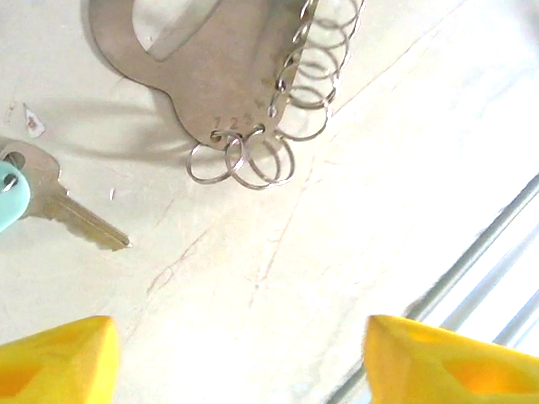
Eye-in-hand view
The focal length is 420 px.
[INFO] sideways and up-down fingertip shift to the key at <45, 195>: Left by 0.067 m, then up by 0.006 m.
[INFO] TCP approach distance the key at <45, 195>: 0.058 m.
